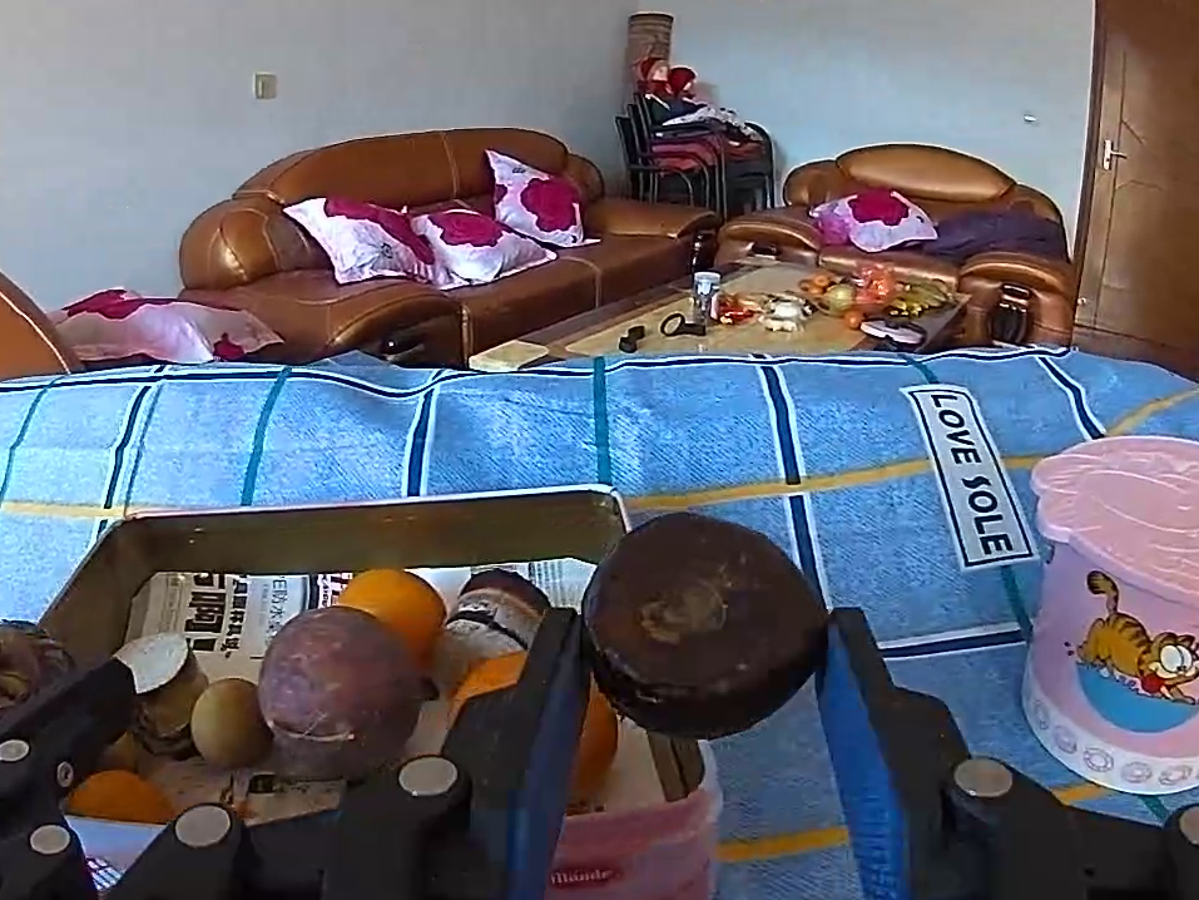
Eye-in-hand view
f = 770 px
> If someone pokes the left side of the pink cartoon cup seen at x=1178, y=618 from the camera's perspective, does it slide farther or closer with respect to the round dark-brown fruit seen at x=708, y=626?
Farther.
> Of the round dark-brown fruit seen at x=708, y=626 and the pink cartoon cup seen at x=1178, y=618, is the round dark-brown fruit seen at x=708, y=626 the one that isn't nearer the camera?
No.
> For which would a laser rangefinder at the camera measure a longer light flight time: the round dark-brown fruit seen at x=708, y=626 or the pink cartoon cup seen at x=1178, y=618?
The pink cartoon cup.
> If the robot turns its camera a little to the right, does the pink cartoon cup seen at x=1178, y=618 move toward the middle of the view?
Yes.
